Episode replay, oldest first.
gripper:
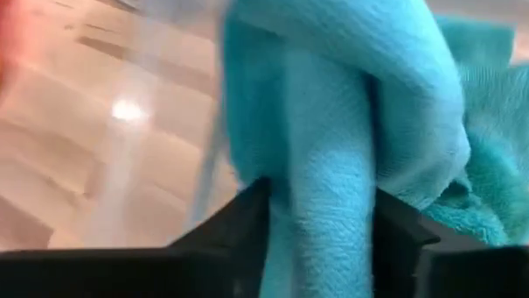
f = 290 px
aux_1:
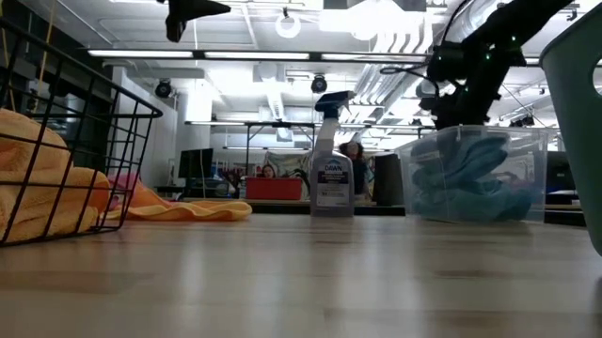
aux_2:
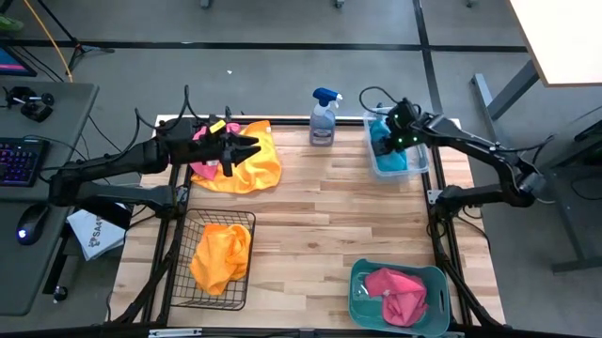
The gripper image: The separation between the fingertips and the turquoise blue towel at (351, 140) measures 0.04 metres.
